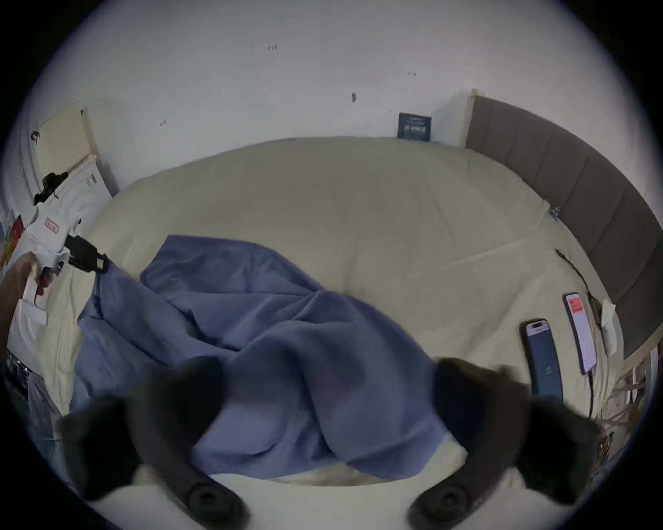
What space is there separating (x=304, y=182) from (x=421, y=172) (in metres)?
0.30

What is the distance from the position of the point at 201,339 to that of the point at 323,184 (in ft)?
1.18

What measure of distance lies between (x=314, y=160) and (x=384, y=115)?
55.2cm

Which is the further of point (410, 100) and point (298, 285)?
point (410, 100)

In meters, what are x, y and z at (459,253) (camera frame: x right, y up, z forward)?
(0.193, 0.018, 0.257)

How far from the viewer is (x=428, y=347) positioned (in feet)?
0.59

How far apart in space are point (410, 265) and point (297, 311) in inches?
6.14

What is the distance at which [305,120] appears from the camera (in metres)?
0.73

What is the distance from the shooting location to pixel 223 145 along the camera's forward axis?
76.5 cm

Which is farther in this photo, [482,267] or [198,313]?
[482,267]

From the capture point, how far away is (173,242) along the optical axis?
276 mm

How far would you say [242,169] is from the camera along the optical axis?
498 millimetres

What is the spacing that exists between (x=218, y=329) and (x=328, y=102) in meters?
0.94

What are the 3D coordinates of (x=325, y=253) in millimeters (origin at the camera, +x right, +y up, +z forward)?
(-9, 16, 266)

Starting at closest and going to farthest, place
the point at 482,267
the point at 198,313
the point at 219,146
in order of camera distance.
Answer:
1. the point at 198,313
2. the point at 482,267
3. the point at 219,146

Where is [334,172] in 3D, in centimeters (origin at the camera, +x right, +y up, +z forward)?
(0.7, 22.4, 43.8)

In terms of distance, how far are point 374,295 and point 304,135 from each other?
34.42 inches

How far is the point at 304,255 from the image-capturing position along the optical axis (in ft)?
0.87

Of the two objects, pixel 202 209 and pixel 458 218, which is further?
pixel 202 209

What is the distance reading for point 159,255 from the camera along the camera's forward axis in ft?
0.85

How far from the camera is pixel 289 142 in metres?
0.69

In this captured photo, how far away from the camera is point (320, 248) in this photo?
0.893 feet

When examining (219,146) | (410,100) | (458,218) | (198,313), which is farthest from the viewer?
(219,146)
